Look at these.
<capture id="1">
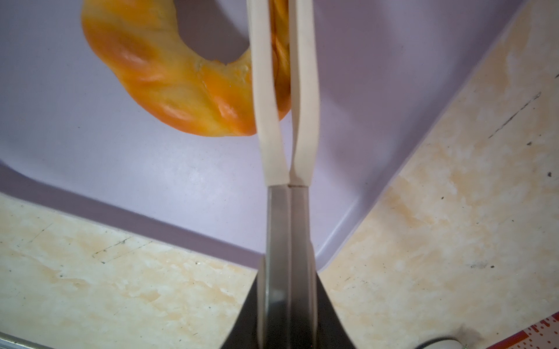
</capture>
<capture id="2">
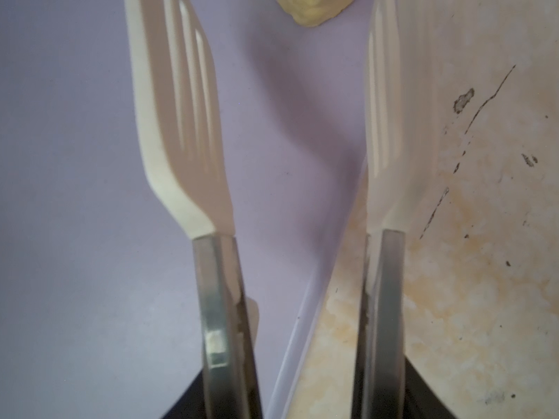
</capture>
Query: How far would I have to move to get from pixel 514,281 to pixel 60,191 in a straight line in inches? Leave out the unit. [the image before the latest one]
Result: 19
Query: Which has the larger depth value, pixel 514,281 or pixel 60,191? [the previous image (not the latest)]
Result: pixel 514,281
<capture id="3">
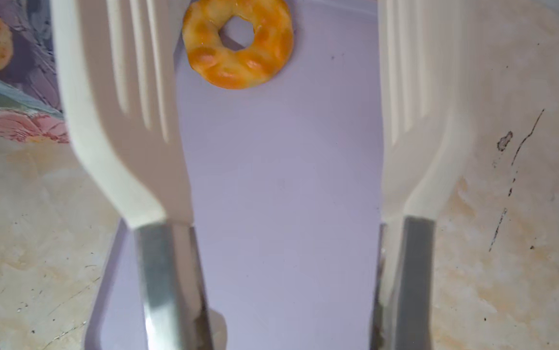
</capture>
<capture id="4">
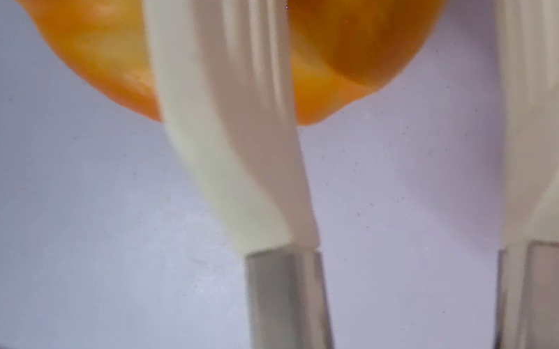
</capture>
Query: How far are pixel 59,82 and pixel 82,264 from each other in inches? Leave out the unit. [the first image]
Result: 6
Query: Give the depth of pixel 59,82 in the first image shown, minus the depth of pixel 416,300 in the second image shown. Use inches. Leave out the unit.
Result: -2
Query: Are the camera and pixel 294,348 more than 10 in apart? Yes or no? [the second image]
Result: no
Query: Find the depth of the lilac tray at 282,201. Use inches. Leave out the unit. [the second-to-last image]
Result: 12
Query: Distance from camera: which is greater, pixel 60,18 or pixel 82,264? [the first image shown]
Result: pixel 82,264
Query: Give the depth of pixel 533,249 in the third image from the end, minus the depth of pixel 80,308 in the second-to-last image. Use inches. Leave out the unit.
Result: -5
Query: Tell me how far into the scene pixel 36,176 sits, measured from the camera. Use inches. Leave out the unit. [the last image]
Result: 6
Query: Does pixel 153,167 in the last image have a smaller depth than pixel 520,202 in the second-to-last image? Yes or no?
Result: yes
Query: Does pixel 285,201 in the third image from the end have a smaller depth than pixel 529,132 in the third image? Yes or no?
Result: yes
